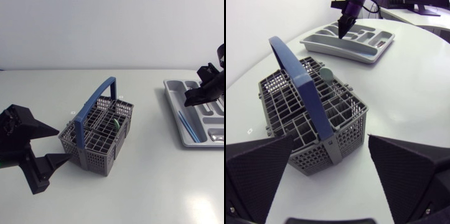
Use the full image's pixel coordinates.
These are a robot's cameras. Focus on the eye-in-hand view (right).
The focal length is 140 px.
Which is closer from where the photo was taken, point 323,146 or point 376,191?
point 323,146

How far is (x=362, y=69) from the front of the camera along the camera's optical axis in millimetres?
456

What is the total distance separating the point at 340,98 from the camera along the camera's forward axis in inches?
8.90

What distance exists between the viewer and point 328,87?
0.247 metres

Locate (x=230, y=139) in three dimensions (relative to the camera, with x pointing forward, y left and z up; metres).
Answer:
(0.345, 0.335, -0.095)

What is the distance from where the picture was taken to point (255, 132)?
0.352 m

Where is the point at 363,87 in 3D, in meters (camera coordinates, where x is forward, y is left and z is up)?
(0.401, -0.075, 0.069)

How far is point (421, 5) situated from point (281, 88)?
61.13 inches

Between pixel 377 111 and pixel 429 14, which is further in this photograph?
pixel 429 14

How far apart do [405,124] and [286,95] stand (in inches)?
10.67

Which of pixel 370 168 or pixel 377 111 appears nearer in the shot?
pixel 370 168

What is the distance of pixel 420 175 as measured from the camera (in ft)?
0.166

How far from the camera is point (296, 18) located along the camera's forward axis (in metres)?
0.714

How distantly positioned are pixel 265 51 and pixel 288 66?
68.4 centimetres

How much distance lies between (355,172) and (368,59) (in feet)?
1.139

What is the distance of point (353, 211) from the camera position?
0.702 feet

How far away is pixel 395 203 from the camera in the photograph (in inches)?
2.67
